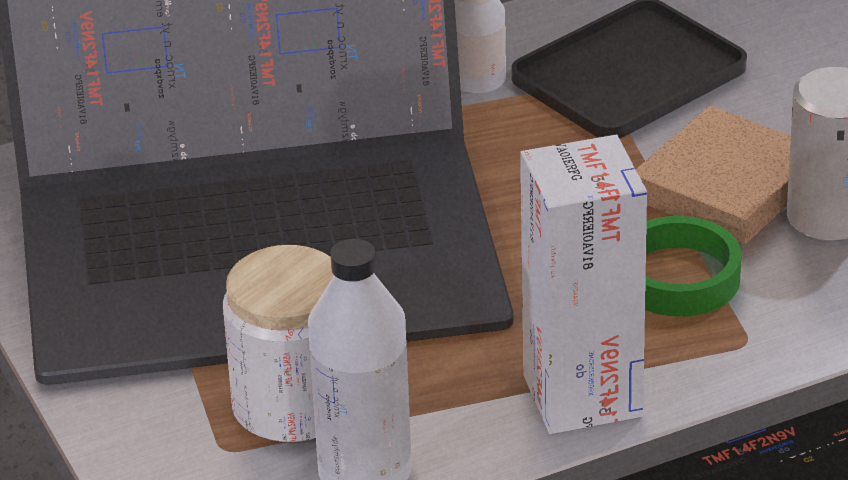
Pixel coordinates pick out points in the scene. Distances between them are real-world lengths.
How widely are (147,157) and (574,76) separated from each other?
36.8 centimetres

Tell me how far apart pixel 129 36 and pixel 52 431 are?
1.150 feet

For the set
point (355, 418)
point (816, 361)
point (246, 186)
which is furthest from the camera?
point (246, 186)

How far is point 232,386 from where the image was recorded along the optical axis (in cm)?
213.2

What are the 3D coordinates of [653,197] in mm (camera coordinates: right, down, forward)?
(179, -33, 2336)

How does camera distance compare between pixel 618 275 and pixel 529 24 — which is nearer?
pixel 618 275

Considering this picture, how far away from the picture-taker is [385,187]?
235.4cm

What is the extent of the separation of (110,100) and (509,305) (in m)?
0.368

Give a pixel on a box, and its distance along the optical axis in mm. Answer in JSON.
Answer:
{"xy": [721, 173], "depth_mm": 2334}

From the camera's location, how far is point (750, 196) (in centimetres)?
230.9

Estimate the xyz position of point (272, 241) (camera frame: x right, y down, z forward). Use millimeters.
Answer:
(-116, 1, 2302)

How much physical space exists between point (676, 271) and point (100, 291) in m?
0.436

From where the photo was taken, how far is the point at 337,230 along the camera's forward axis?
90.98 inches

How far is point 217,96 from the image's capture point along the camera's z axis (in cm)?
236.4

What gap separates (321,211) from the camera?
2331 millimetres

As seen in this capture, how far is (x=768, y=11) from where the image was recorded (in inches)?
100.88

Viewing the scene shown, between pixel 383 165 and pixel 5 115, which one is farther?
pixel 5 115

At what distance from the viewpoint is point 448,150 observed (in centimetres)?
239.3
